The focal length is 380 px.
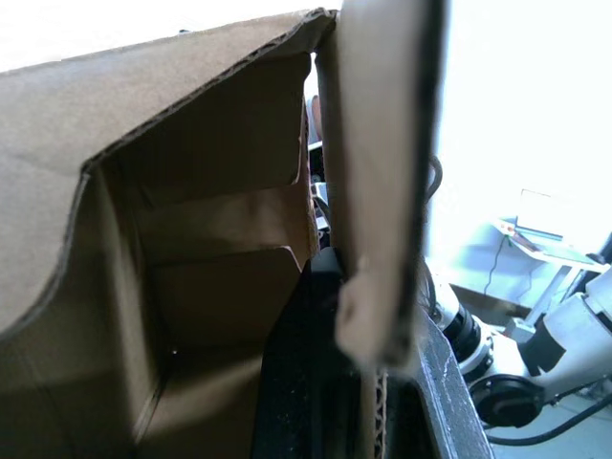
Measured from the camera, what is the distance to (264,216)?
0.548 ft

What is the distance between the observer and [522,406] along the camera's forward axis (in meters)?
0.332

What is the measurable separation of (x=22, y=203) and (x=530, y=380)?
0.400 m

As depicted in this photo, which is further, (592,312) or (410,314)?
(592,312)

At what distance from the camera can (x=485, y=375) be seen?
1.102 feet

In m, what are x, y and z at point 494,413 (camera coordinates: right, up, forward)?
(0.172, -0.166, 0.335)

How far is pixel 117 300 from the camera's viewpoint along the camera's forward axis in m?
0.127

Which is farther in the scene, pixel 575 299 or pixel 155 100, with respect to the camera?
pixel 575 299

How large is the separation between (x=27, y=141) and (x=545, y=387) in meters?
0.409

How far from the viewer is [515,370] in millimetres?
339

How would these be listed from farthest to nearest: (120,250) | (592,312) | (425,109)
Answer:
1. (592,312)
2. (120,250)
3. (425,109)

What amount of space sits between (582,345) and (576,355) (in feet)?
0.035

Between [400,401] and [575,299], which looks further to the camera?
[575,299]

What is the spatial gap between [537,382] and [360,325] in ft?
1.178

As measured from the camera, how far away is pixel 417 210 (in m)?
0.049

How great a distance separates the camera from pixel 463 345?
0.325m

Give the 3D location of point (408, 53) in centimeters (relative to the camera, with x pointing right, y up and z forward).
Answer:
(1.3, 2.2, 4.5)

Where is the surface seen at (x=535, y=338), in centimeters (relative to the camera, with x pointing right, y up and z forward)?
(21.8, -10.2, 34.9)

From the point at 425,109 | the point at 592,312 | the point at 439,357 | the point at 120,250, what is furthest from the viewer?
the point at 592,312

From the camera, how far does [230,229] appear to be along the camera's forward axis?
16.6 centimetres

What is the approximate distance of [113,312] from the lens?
0.408 ft

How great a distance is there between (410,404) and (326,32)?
0.236 ft
